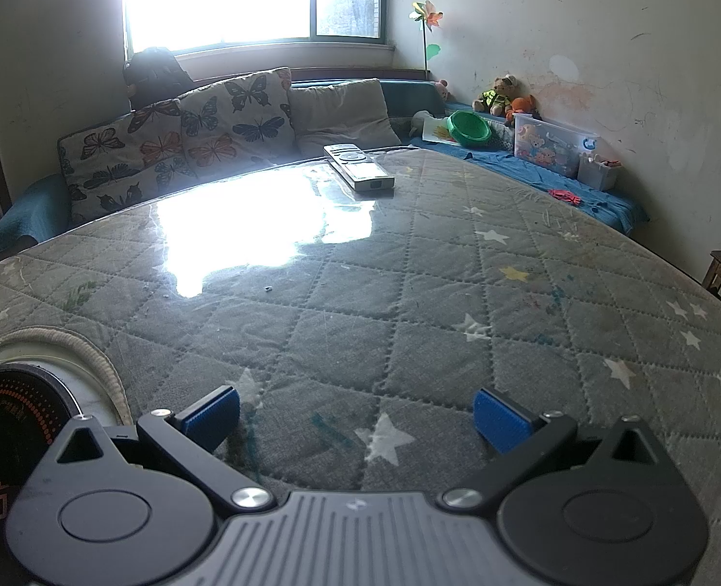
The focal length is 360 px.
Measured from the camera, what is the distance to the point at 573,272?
0.254 meters

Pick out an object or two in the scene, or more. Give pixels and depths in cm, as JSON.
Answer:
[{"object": "sofa", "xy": [186, 129], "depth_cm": 137.1}]

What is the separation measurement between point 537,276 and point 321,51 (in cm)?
274.6

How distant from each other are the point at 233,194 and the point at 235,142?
4.364 feet

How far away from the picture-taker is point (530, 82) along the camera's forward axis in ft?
5.719

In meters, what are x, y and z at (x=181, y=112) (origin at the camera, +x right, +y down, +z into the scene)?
(-0.798, -0.819, 1.340)

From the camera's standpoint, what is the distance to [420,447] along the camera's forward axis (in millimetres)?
138

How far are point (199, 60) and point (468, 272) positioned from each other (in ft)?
8.164

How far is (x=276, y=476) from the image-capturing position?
0.413 ft

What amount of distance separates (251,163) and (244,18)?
149.2 cm

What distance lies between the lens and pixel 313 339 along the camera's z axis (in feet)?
0.628

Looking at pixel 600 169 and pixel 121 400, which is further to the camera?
pixel 600 169

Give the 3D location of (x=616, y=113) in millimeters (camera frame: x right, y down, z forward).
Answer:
(1344, -960, 1375)

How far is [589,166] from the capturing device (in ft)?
4.737

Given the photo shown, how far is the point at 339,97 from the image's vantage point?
5.710ft

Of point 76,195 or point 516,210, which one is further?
point 76,195

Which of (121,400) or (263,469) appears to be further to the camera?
(121,400)

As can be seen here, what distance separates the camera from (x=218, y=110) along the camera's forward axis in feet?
4.700
